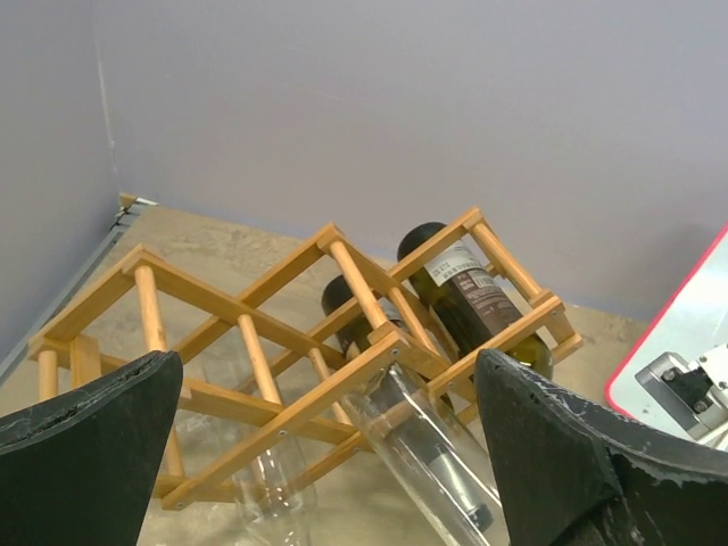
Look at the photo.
What's the straight distance from the spot at x=414, y=165 over to the spot at x=603, y=414, in centimetres? Round it.
60 cm
What's the z-distance of the spot at x=603, y=414 from the camera, in centimetres? Round it.
9 cm
Find the real distance, not the image one, between the spot at x=231, y=44 and the spot at x=669, y=495. I need it in centimetres. Round it.
65 cm
What's the camera's distance to the spot at x=22, y=249, in centimetres? Round it.
56 cm
I'm wondering how far the spot at x=22, y=249 is from the spot at x=220, y=331. I need it in centimetres. Round it.
31 cm
Which of the spot at x=669, y=495 and the spot at x=414, y=165 is the camera farther from?
the spot at x=414, y=165
What depth does the camera see the spot at x=575, y=83 at, in centimetres? Round it.
57 cm
